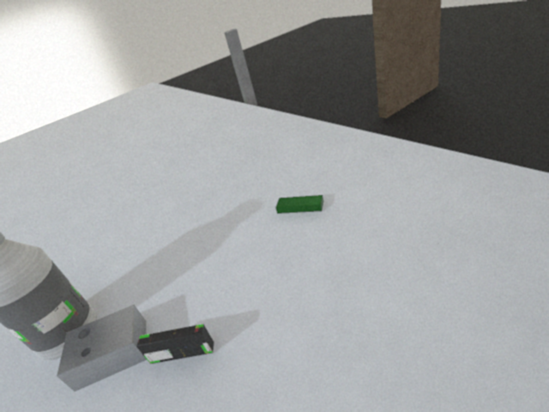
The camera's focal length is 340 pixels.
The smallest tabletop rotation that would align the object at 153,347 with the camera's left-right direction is 2°.
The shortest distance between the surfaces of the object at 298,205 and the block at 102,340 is 187 mm.
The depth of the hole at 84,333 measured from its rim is 5 mm.
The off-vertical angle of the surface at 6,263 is 33°.
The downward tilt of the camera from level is 34°.
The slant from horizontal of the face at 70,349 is 0°.
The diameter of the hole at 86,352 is 8 mm.
